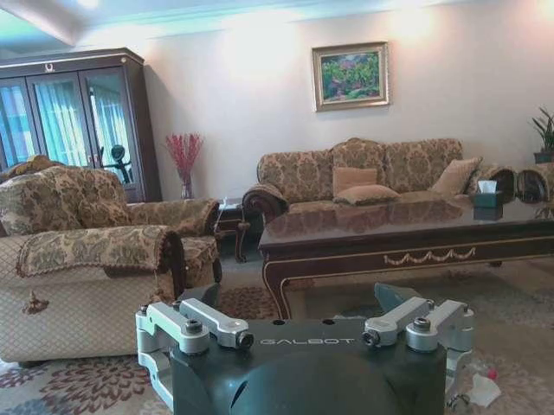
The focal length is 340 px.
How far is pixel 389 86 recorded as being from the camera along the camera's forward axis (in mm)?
3624

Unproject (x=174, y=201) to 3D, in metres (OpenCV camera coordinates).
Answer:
(-0.751, -0.070, 2.452)

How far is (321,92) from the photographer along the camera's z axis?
364.9 centimetres

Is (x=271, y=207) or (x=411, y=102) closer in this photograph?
(x=271, y=207)

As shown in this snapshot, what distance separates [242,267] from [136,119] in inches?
72.30

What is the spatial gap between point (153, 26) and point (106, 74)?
2.603ft

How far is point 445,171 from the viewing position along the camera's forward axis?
126.81 inches

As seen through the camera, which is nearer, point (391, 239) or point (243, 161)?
point (391, 239)

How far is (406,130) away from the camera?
3.69 m

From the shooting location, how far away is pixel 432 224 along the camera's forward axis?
1753 mm

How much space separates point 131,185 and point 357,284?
243.5 centimetres

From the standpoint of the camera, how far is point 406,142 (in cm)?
349.4

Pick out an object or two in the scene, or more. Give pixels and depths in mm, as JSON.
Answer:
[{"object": "table", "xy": [407, 233], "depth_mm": 1660}, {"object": "trash scrap", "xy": [480, 389], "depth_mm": 1257}]

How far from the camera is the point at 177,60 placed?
11.940ft

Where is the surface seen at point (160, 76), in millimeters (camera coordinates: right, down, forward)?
(-1278, -1463, 3668)

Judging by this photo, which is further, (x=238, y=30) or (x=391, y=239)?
(x=238, y=30)

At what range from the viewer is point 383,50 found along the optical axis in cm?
355.7

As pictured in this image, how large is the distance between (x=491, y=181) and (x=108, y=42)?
3.86 m
